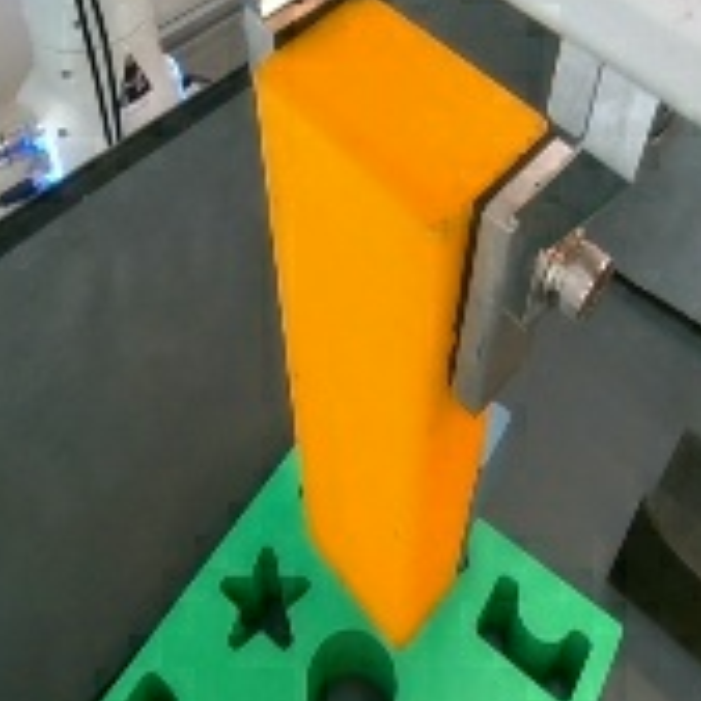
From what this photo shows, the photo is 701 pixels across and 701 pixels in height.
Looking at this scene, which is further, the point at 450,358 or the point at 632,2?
the point at 450,358

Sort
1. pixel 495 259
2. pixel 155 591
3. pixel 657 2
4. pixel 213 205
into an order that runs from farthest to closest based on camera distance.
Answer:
pixel 213 205 → pixel 155 591 → pixel 495 259 → pixel 657 2

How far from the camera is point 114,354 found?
1.413 feet

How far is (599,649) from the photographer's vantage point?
1.238 feet

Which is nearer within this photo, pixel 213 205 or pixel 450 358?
pixel 450 358

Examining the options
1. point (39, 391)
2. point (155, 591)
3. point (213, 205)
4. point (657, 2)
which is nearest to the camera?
point (657, 2)

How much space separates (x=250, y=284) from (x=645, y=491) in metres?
0.32

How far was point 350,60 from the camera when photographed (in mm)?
127

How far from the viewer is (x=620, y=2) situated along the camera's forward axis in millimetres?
76

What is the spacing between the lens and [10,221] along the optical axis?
41.9 centimetres

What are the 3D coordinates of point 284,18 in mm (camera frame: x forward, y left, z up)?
(130, 13, 49)

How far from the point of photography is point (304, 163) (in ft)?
0.43

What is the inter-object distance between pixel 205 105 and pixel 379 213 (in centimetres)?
40.9

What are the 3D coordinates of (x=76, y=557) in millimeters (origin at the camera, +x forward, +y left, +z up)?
(410, 176, -100)

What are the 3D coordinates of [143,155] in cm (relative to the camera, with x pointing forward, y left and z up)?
(45.2, 14.2, 10.0)

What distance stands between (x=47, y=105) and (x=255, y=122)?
0.774ft

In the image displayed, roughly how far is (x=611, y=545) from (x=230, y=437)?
286 mm

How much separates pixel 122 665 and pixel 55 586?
0.06 m

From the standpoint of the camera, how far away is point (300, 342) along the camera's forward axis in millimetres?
168

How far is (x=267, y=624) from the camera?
16.75 inches

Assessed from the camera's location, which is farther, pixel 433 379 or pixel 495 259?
pixel 433 379

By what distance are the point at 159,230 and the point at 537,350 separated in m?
0.33

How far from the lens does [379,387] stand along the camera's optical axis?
15.0cm
